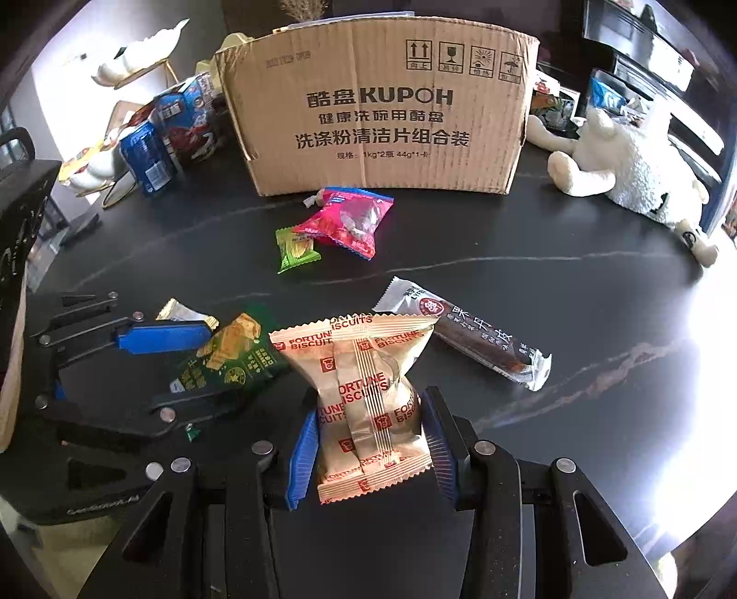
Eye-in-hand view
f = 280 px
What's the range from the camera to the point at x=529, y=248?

About 19.4 centimeters

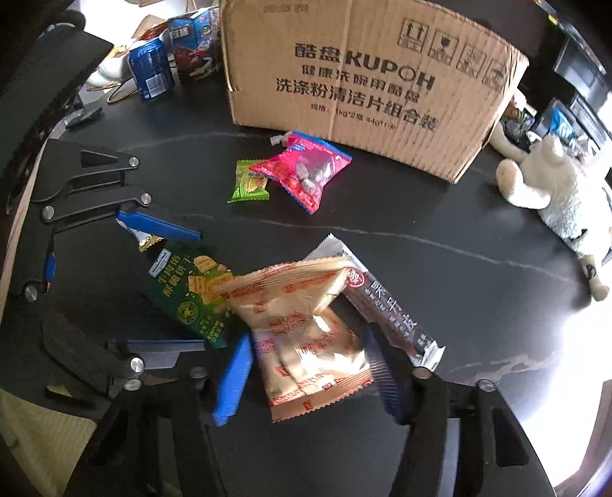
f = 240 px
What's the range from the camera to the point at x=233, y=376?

About 7.8 centimeters

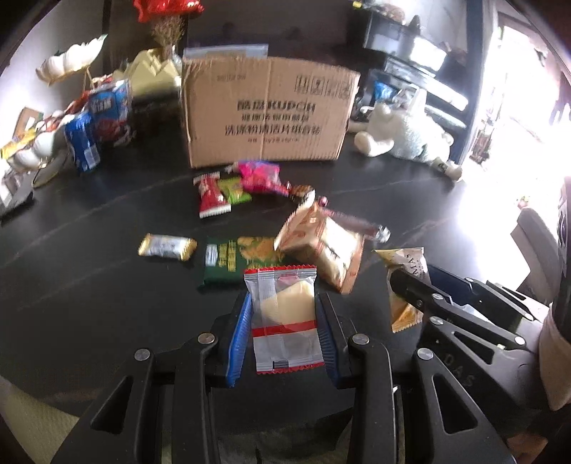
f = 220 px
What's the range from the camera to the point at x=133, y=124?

About 31.7 centimeters

